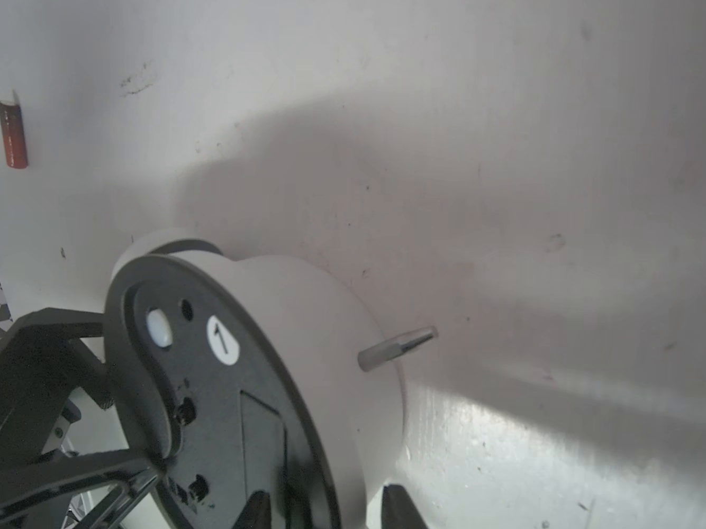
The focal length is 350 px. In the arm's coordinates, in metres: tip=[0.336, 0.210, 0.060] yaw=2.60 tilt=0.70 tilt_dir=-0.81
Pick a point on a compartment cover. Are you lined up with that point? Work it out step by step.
Compartment cover: at (263, 453)
Going straight down, the gripper lands at: (304, 508)
Offset right in the image: about -0.010 m
Offset up in the image: about 0.014 m
Image right, in the arm's axes = (cos(yaw), sin(yaw)) = (cos(2.60), sin(2.60)) = (-0.857, 0.516)
Image up, in the arm's axes = (-sin(yaw), cos(yaw)) = (-0.516, -0.857)
Move = offset right * image right + offset up * image up = -0.010 * (-0.857, 0.516) + 0.014 * (-0.516, -0.857) = (0.001, -0.017) m
Goal = tip + move = (0.336, 0.210) + (0.001, -0.017) = (0.337, 0.193) m
Length of the move = sqrt(0.001^2 + (-0.017)^2) = 0.017 m
Lined up (within 0.02 m)? 0.017 < 0.02, so yes
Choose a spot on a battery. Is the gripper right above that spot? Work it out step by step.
Battery: at (12, 134)
Going straight down, the gripper lands at: (304, 508)
Offset right in the image: about -0.341 m
Offset up in the image: about 0.119 m
Image right, in the arm's axes = (cos(yaw), sin(yaw)) = (cos(2.60), sin(2.60)) = (-0.857, 0.516)
Image up, in the arm's axes = (-sin(yaw), cos(yaw)) = (-0.516, -0.857)
Move = offset right * image right + offset up * image up = -0.341 * (-0.857, 0.516) + 0.119 * (-0.516, -0.857) = (0.231, -0.278) m
Goal = tip + move = (0.336, 0.210) + (0.231, -0.278) = (0.567, -0.068) m
Length of the move = sqrt(0.231^2 + (-0.278)^2) = 0.361 m
Lined up (within 0.02 m)? 0.361 >= 0.02, so no
